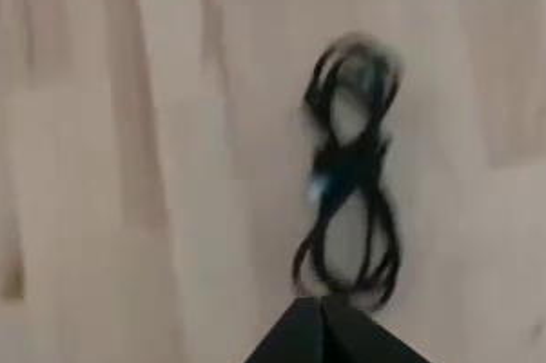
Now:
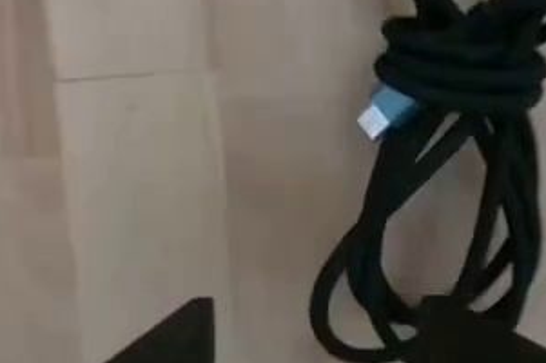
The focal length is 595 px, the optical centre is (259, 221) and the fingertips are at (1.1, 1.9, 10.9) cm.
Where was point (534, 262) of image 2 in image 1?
[395, 254]
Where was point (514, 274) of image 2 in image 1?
[387, 261]
